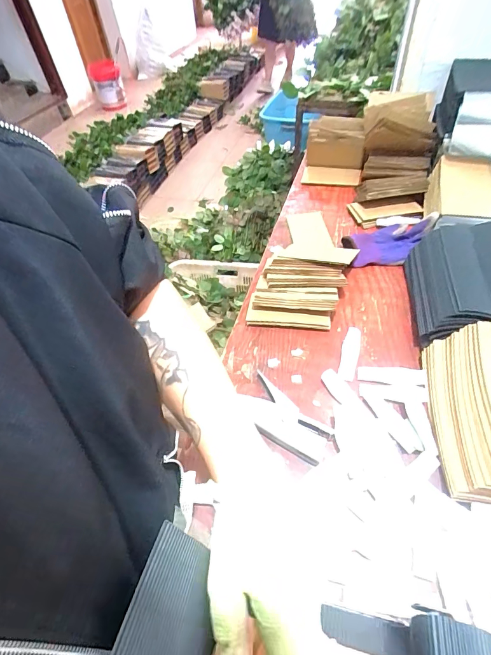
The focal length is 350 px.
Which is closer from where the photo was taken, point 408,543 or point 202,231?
point 408,543

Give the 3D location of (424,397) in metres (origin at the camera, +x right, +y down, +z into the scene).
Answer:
(0.250, 0.098, 0.494)

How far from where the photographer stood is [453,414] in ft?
1.478

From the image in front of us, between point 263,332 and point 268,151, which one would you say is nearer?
point 263,332

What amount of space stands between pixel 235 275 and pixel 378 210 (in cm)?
78.9

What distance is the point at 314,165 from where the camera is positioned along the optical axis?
0.988 m

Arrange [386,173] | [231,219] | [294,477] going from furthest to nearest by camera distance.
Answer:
1. [231,219]
2. [386,173]
3. [294,477]

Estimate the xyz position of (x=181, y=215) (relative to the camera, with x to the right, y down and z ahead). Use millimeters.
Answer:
(-438, -765, 2426)

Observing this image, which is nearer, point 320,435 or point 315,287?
point 320,435

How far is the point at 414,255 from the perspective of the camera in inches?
26.64

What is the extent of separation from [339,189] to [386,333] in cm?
48.8

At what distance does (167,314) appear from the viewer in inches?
12.47

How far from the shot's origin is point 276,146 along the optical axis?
2.009 metres

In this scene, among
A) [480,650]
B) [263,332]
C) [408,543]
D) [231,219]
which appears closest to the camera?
[480,650]

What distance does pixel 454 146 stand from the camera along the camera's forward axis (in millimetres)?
792

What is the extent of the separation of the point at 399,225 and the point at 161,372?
2.164ft

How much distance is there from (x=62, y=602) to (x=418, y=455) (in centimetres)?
41.1

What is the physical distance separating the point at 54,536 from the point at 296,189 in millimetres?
927

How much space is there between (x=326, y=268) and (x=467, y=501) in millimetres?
410

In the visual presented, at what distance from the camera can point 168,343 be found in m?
0.300

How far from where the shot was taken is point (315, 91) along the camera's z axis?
1301mm

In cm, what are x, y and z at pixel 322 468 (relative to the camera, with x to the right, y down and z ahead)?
(9.5, 17.6, 44.0)

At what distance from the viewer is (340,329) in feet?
1.961
